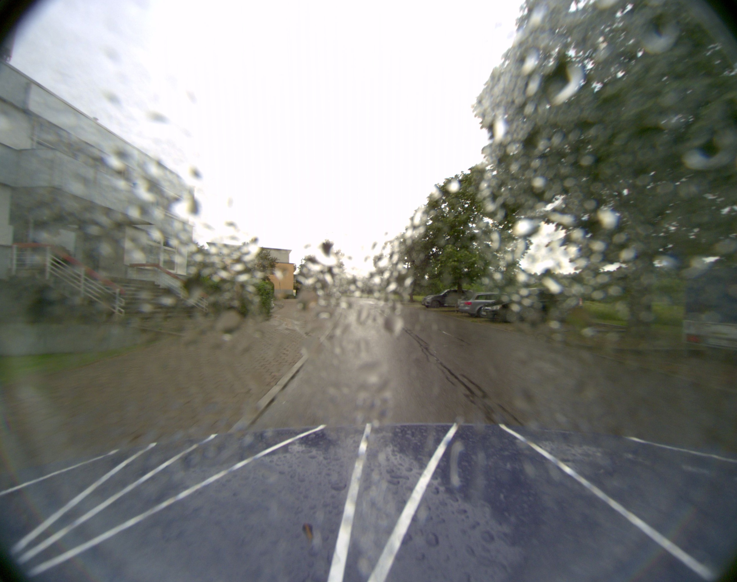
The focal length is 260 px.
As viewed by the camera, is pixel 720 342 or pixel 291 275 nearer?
pixel 720 342

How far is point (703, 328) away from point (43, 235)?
24.4 meters

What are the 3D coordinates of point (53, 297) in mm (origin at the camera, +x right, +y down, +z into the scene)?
(-12143, 147, 9947)

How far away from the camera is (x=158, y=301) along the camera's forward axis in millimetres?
11049

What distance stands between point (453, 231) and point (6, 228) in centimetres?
2007

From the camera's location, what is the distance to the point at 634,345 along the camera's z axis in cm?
679

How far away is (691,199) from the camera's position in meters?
4.00

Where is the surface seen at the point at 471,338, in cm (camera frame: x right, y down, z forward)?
(348, 152, 889)

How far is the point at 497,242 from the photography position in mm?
16902

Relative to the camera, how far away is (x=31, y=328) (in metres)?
8.20

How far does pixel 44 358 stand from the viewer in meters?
8.08

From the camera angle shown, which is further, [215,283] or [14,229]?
[215,283]

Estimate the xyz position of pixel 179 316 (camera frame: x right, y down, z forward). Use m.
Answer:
(-8.13, 0.94, 11.03)

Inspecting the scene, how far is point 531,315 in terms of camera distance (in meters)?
11.7

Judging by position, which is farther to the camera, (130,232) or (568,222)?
(130,232)

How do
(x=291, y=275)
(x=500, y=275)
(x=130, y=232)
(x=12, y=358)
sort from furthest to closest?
(x=291, y=275) → (x=500, y=275) → (x=130, y=232) → (x=12, y=358)

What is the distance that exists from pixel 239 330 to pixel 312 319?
4886 mm

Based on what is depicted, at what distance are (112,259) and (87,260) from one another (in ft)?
4.14

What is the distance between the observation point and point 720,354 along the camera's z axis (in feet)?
16.4

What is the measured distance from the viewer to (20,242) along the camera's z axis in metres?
9.81

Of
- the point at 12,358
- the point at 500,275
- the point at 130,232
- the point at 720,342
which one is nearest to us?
the point at 720,342

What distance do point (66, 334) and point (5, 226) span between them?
4.45 m

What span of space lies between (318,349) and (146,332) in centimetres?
568
